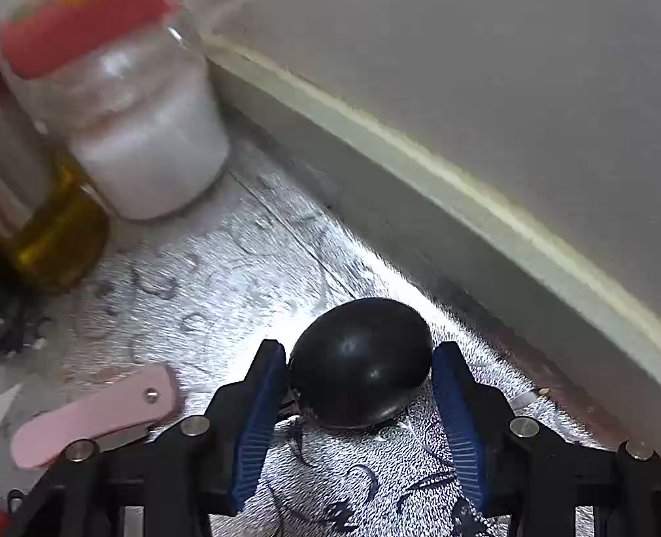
Q: Point to the oil bottle, then give the depth in centimeters.
A: column 53, row 228, 16.8 centimeters
Q: Point to a raised ledge.
A: column 544, row 267
Q: What's the distance between the spot at pixel column 448, row 217 and the spot at pixel column 446, row 259 in centimeters?
A: 2.1 centimeters
Q: Where in the image do you see a red-lidded jar, and how far from the camera (in centimeters)?
A: column 132, row 91, 14.7 centimeters
Q: I'd like the distance from the camera to the pink folding knife at pixel column 93, row 418. In centimeters, please.
A: 13.9 centimeters
